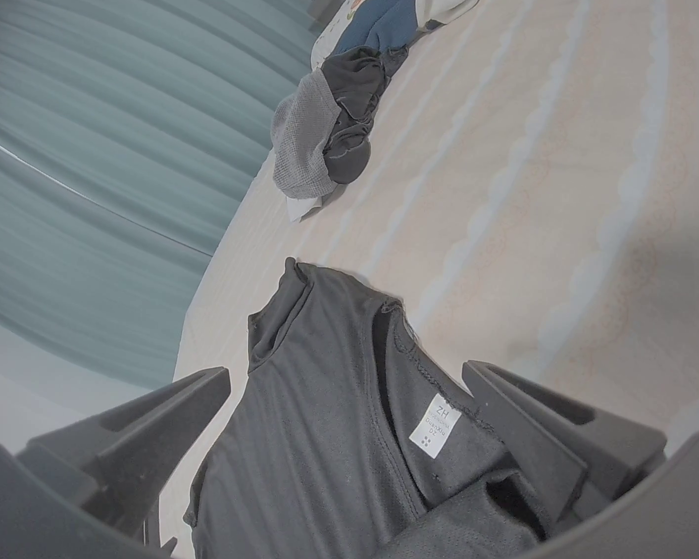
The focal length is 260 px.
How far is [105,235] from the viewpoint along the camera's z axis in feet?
3.918

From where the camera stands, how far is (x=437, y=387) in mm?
145

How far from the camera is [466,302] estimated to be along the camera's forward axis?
151 millimetres

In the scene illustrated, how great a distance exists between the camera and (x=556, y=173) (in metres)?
0.121

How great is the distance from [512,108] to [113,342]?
2.559m

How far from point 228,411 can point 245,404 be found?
8.9 centimetres

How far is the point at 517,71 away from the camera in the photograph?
153 mm

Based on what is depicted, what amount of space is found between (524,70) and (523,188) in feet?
0.406

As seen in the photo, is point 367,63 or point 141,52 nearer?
point 367,63

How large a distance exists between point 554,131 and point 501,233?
0.264ft

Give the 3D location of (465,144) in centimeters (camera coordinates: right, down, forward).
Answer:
(9.9, -10.9, 18.4)

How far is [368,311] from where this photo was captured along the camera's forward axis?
0.629ft

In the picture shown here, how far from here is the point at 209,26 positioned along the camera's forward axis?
0.834 meters

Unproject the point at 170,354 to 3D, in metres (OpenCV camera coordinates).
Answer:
(-1.482, 0.673, 1.850)

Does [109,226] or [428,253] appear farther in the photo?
[109,226]

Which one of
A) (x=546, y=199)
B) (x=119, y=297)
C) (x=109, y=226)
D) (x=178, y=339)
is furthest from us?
(x=178, y=339)

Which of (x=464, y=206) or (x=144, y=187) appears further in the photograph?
(x=144, y=187)

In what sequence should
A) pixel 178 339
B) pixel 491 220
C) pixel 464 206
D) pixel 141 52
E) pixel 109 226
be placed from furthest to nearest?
pixel 178 339 > pixel 109 226 > pixel 141 52 > pixel 464 206 > pixel 491 220

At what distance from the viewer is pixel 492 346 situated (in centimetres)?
13.0

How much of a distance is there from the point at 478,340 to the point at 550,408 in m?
0.080

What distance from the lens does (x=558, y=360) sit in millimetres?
101

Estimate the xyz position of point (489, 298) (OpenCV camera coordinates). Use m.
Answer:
(0.081, 0.013, 0.140)

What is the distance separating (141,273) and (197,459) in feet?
4.963
